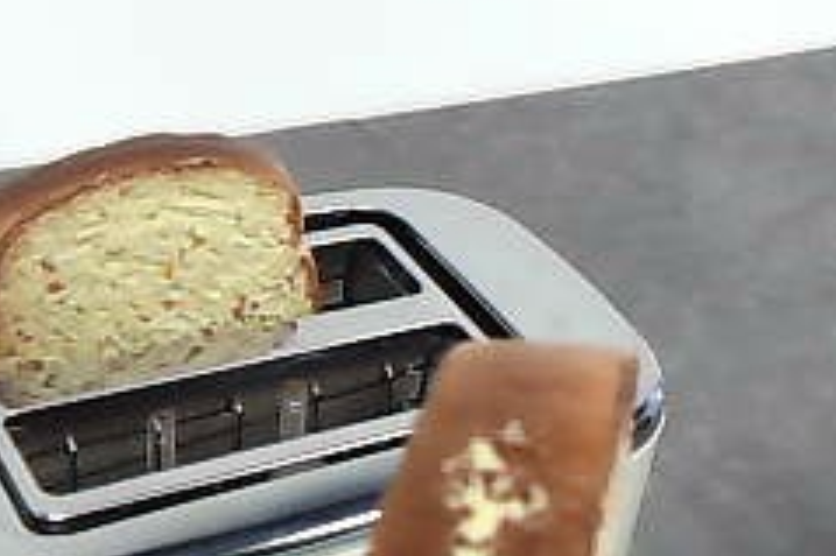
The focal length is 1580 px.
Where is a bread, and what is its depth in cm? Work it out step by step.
Pixel: (127, 260)
Edge pixels: (99, 146), (151, 375)
Apparent size = √((151 − 99)² + (375 − 146)²) = 235 px
Physical size ≈ 6.4 cm
Depth = focal length × physical size / apparent size = 1580 × 6.4 / 235 = 43.0 cm
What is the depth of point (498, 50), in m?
1.01
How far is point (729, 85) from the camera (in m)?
1.08
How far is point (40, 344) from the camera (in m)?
0.45
